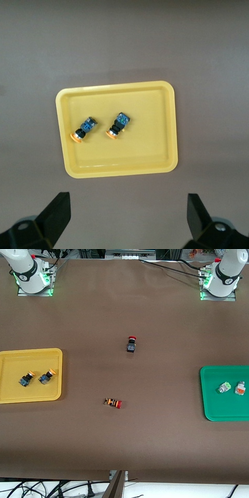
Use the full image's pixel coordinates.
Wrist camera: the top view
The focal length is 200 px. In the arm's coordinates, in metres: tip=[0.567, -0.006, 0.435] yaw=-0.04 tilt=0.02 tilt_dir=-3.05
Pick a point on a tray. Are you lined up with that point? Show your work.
Tray: pixel (148, 151)
Spot straight below the gripper: (142, 127)
Offset right in the picture ≈ 0.017 m
Offset up in the picture ≈ -0.072 m
Picture right, in the arm's axes = (cos(yaw), sin(yaw)) = (cos(-0.04), sin(-0.04)) = (0.999, -0.040)
Picture up, in the arm's axes = (-sin(yaw), cos(yaw)) = (0.040, 0.999)
Move = offset right × picture right + offset up × picture up = 0.017 × (0.999, -0.040) + (-0.072) × (0.040, 0.999) = (0.014, -0.073) m
Goal = tip + move = (0.567, -0.006) + (0.014, -0.073) = (0.581, -0.079) m
Distance to move = √(0.014² + (-0.073)²) = 0.074 m
Lined up (within 0.02 m)? 0.074 ≥ 0.02, so no
